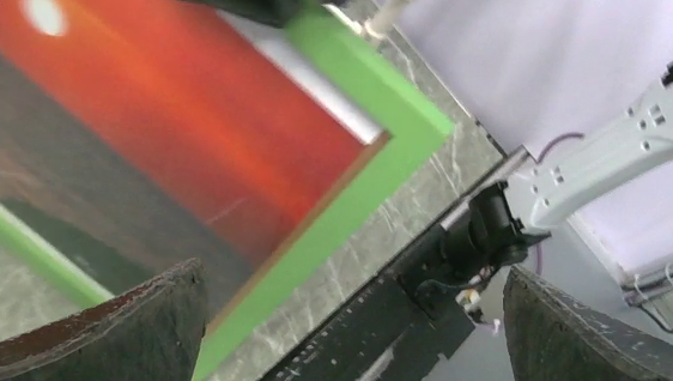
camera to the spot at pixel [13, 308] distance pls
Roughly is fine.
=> 43 cm
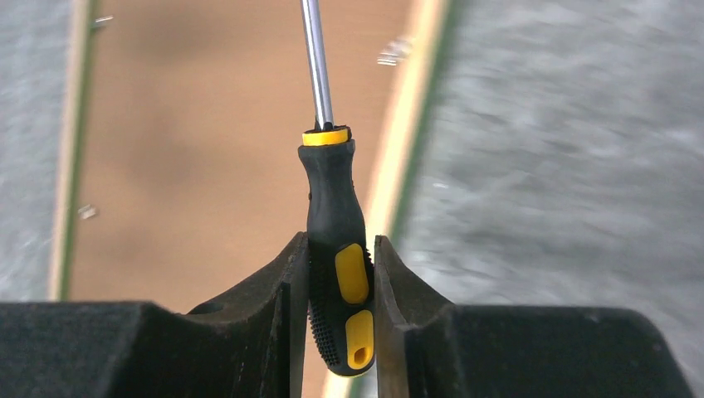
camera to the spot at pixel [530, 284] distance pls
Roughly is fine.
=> 20 cm
